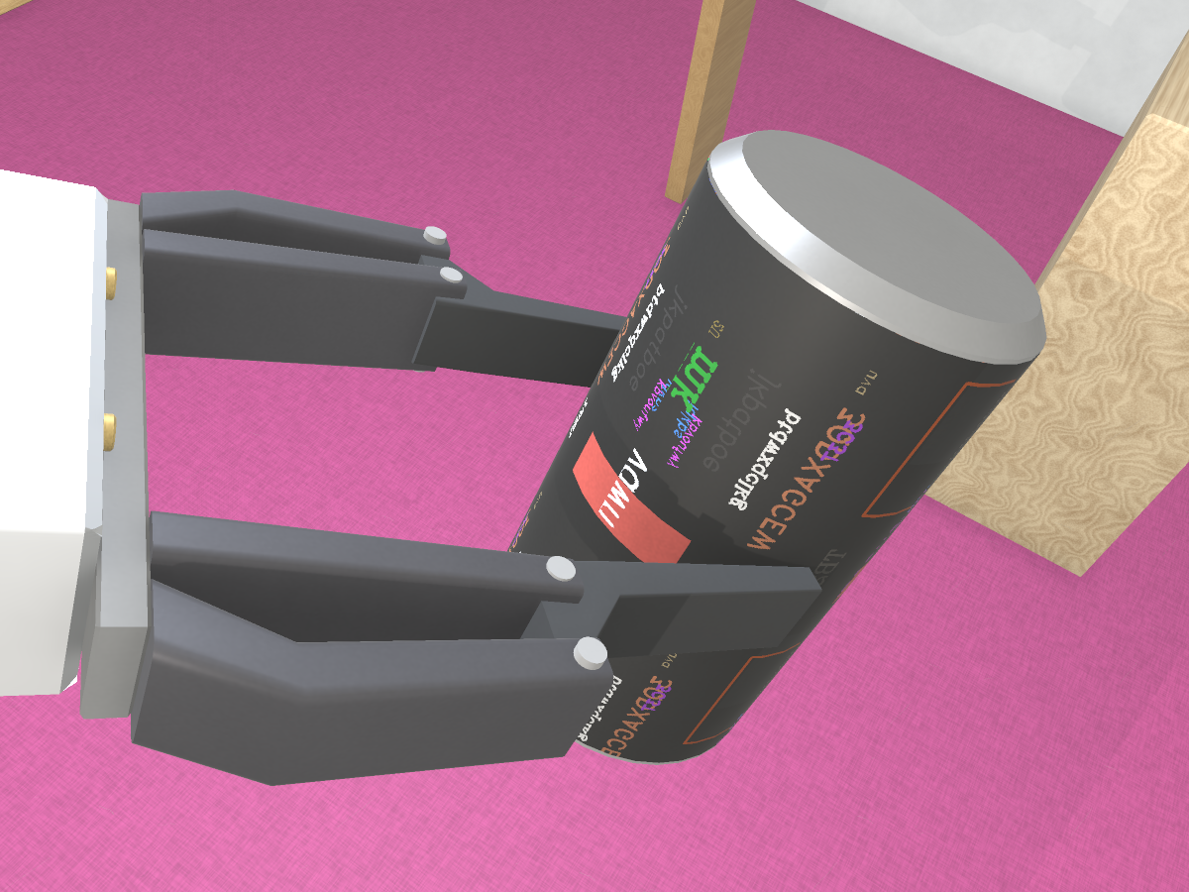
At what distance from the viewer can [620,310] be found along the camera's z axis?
5.736 ft

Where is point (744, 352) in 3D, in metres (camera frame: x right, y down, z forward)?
(0.024, -0.015, 0.163)

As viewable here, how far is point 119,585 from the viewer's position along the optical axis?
0.400ft

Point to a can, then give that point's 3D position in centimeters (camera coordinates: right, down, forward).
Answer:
[778,403], at (2.9, -0.7, 16.3)

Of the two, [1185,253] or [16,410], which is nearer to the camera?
[16,410]

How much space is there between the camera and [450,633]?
15.0cm

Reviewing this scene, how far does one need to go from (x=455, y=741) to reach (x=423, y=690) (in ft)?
0.05

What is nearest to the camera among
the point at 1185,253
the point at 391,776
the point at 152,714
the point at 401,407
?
the point at 152,714

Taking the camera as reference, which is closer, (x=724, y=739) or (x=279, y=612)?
(x=279, y=612)

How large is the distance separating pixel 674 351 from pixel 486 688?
0.07 metres

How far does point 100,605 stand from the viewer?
11.9 cm

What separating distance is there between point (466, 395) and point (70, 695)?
680 mm

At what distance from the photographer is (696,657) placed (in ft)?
0.65

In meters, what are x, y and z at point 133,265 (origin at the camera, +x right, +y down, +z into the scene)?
(-0.076, -0.030, 0.168)

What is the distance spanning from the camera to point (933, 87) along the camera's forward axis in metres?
2.29

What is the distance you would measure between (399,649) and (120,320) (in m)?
0.07

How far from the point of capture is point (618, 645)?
0.17 metres

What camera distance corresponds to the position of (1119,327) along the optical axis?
3.982 feet
